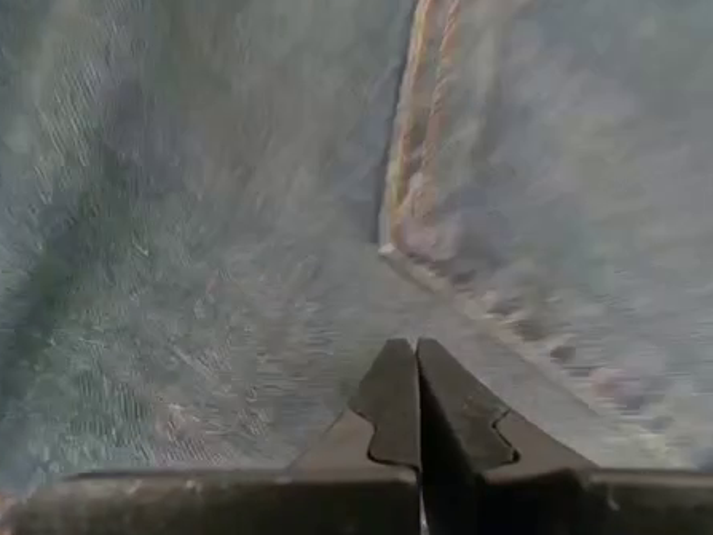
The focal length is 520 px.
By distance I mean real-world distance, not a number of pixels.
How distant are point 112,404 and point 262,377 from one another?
1.51 inches

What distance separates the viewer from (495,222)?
0.478ft

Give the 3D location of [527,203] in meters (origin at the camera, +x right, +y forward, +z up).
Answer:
(0.049, 0.147, 0.018)

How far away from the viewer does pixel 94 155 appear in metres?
0.131

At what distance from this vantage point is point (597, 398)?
149 mm

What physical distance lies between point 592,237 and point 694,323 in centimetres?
4.2

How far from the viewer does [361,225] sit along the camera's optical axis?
0.142 metres

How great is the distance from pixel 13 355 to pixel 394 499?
0.133 m

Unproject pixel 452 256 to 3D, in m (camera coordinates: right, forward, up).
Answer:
(0.027, 0.144, 0.003)

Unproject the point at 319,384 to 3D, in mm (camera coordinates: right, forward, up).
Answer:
(-10, 139, -32)

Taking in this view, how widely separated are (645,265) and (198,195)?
0.129m

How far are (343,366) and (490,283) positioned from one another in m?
0.047

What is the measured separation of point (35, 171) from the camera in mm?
129

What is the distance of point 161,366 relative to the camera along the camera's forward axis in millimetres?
134

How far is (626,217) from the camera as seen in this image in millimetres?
153

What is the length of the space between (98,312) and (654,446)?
163 millimetres

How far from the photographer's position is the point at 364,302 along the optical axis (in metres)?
0.141

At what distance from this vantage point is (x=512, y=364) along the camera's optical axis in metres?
0.146
